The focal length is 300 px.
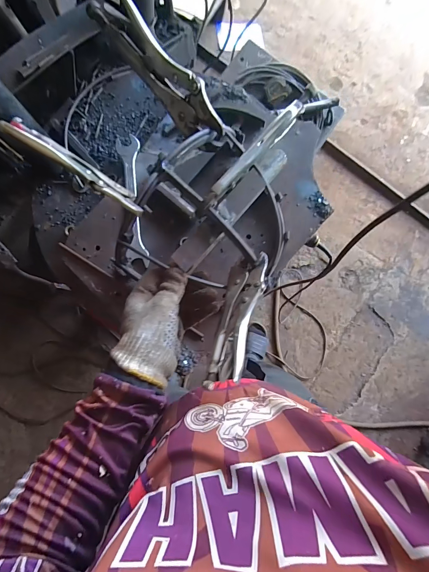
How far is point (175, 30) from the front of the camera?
22.01 inches

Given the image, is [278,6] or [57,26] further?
[278,6]

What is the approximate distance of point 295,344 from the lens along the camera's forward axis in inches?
51.26

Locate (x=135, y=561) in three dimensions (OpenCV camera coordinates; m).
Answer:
(-0.052, 0.180, 0.185)

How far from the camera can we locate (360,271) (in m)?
1.344

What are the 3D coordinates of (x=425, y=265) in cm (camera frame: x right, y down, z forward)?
(93.5, -8.6, 136.2)

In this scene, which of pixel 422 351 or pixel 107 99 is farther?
pixel 422 351

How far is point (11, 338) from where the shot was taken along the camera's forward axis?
1.300 m

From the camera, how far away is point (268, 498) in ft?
0.727

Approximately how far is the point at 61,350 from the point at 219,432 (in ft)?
4.466

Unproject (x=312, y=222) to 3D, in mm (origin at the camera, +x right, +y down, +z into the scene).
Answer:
(148, -95, 470)

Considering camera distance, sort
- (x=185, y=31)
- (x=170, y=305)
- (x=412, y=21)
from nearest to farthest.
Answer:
(x=170, y=305) → (x=185, y=31) → (x=412, y=21)

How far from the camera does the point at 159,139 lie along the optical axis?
494 millimetres

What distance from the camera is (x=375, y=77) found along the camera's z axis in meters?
1.563

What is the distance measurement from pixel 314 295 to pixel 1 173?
1.167 meters

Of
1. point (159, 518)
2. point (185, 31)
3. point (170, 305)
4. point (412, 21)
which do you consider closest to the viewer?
point (159, 518)

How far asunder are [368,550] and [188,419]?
180 millimetres

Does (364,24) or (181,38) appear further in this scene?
(364,24)

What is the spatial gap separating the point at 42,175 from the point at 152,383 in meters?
0.400

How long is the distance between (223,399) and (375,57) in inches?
75.66

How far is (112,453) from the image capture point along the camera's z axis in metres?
0.294

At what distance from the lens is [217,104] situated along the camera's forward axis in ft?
1.625

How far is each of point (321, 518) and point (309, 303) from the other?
3.874 ft
